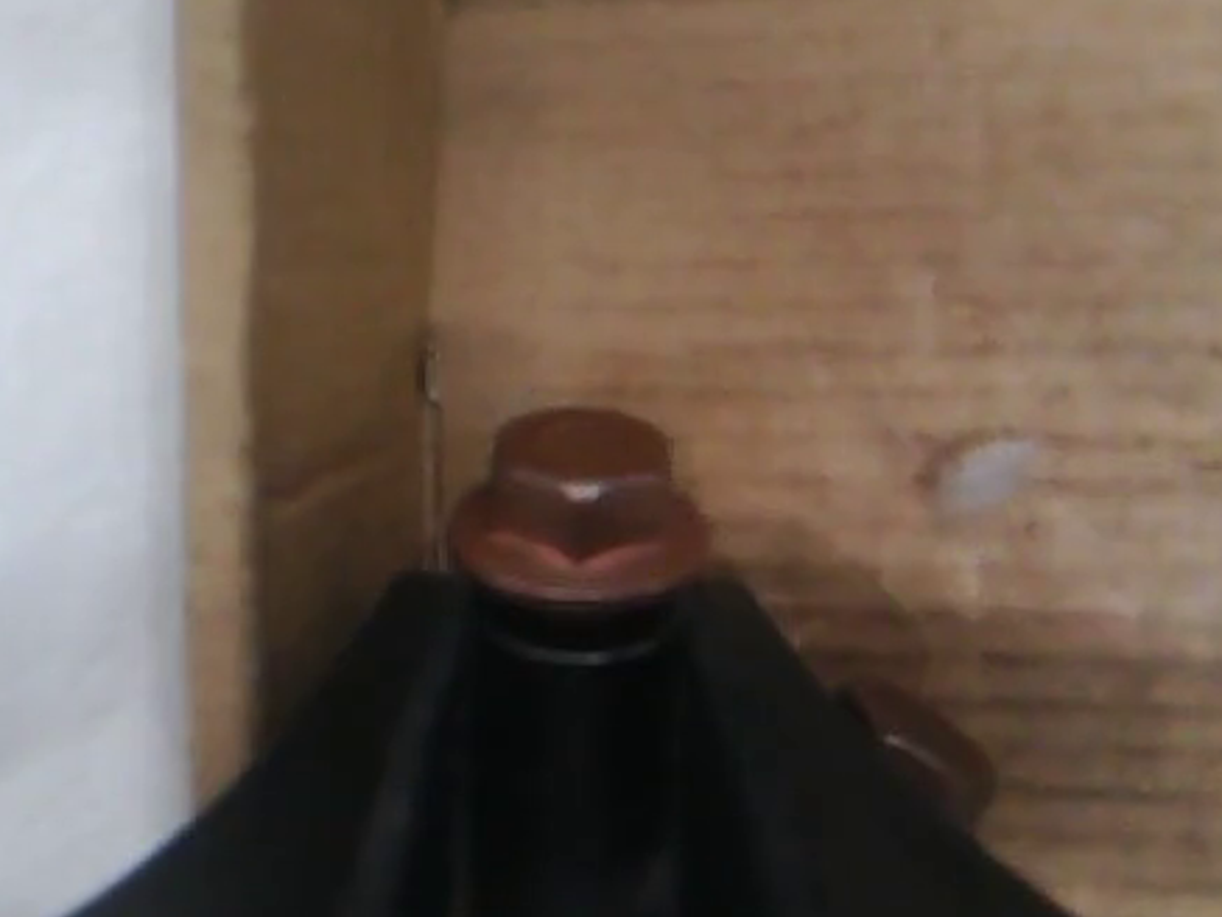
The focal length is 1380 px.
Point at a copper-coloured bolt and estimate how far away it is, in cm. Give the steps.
Pixel: (583, 521)
Opposite edges: (457, 507), (694, 507)
Span in the image = 694 − 457 = 237 px
True span ≈ 1.8 cm
Depth = focal length × true span / span in the image = 1380 × 1.8 / 237 = 10.5 cm
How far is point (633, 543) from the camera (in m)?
0.100
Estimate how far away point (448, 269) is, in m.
0.121
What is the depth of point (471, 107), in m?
0.120
